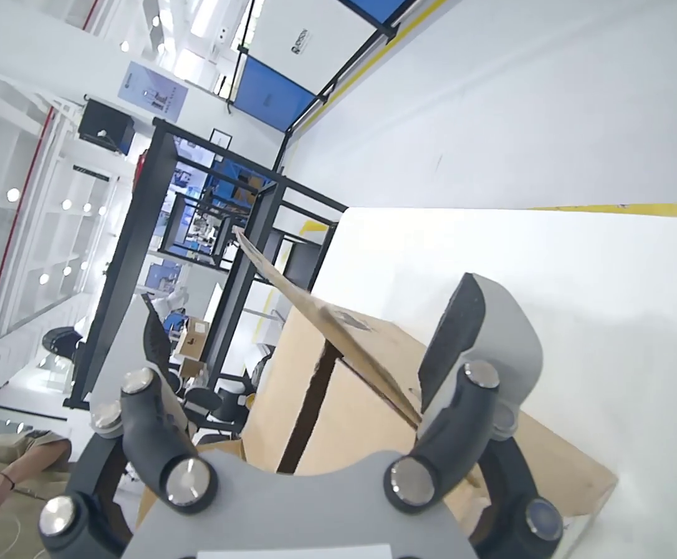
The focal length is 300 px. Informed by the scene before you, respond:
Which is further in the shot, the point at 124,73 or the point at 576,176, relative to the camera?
the point at 124,73

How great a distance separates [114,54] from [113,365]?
3.571 meters

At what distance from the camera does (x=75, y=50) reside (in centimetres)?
221.1

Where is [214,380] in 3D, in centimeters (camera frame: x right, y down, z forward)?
(-35.4, 29.1, 86.5)

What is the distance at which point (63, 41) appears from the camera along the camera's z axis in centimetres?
215.8

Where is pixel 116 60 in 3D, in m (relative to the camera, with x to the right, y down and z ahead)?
(-1.977, -1.946, 2.334)

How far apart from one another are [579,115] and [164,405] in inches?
51.89

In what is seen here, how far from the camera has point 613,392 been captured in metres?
0.229

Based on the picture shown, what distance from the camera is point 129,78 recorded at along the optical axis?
7.932ft

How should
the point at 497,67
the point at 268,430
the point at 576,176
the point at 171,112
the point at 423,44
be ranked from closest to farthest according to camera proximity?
the point at 268,430 → the point at 576,176 → the point at 497,67 → the point at 423,44 → the point at 171,112

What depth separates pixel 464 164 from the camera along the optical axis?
133.2cm

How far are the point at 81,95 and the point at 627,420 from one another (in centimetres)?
375.2

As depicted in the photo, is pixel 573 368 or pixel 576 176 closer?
pixel 573 368

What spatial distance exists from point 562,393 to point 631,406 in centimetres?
4.8

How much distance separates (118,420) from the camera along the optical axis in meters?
0.072

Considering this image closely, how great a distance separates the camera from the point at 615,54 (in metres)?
0.868

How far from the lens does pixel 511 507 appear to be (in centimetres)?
7.0

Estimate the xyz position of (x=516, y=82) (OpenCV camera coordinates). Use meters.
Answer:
(0.745, -0.816, 1.196)

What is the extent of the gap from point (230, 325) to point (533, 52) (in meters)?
1.568

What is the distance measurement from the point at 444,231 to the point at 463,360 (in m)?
0.378

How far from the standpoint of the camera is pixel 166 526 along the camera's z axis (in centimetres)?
5.1

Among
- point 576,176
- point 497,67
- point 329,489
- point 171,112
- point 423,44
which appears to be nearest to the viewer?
point 329,489

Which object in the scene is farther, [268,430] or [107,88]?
[107,88]
